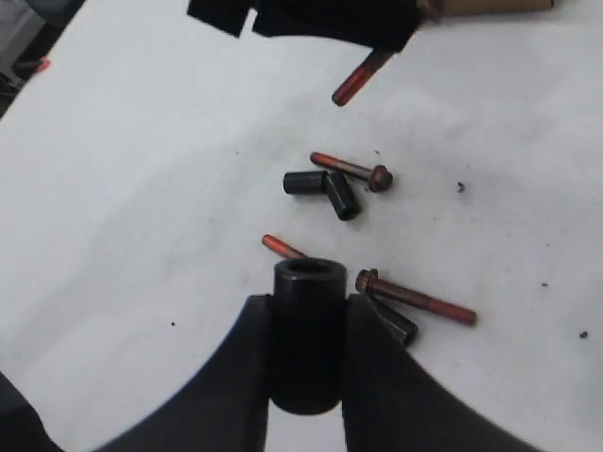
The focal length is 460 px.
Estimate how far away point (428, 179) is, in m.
0.329
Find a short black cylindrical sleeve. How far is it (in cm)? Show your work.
Position in the image: (310, 333)
Edge pixels: (304, 414), (311, 258)
Span in pixels = √((311 − 304)² + (414 − 258)²) = 156 px
Real span ≈ 3.7 cm
Depth = focal length × real span / span in pixels = 460 × 3.7 / 156 = 10.9 cm
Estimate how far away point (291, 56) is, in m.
0.445
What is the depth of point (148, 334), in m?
0.370
